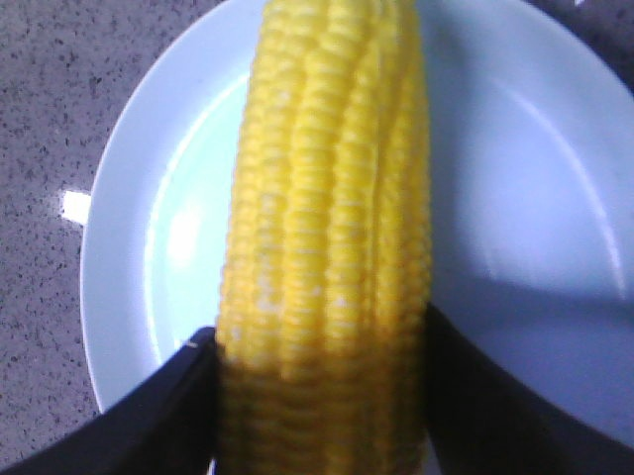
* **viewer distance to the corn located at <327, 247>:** 93 mm
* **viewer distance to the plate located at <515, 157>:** 122 mm
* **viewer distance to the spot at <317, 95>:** 98 mm
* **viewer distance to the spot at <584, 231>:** 113 mm
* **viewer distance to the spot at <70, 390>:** 214 mm
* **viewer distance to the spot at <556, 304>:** 120 mm
